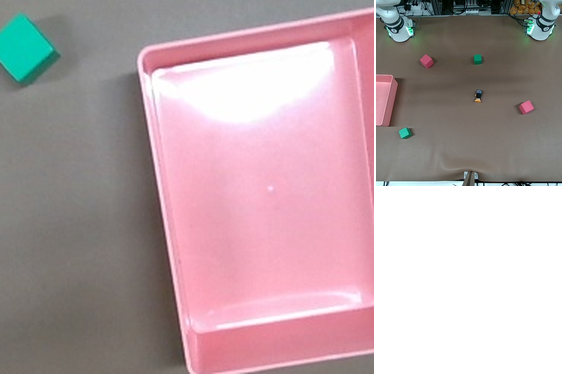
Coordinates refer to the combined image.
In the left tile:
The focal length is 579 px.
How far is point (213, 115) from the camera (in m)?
0.621
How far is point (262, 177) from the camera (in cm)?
63.0
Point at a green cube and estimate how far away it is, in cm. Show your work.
Location: (21, 51)
Edges: (3, 28), (41, 72)
Size in pixels = √((41 − 3)² + (72 − 28)²) = 58 px
Actual size ≈ 5.5 cm
Distance = focal length × actual size / size in pixels = 579 × 5.5 / 58 = 54.9 cm
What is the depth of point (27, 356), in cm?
67.4
